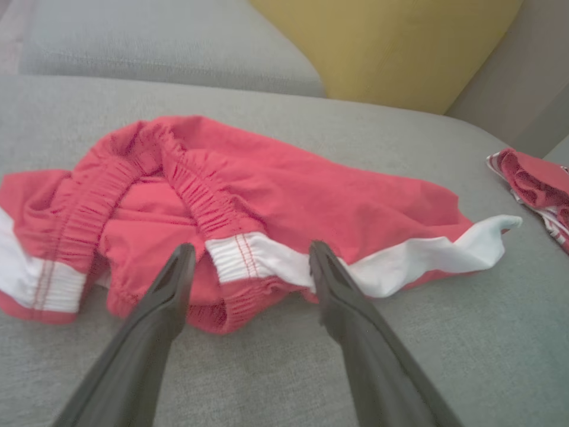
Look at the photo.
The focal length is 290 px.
> The spot at pixel (274, 402) or the spot at pixel (121, 340): which one is nearer the camera?
The spot at pixel (121, 340)
> I'd like the distance from the camera to the spot at pixel (66, 132). A rough figure will do.
Approx. 21 centimetres
> Can you tell me whether the spot at pixel (112, 212) or the spot at pixel (337, 237) is closer to the camera?
The spot at pixel (112, 212)
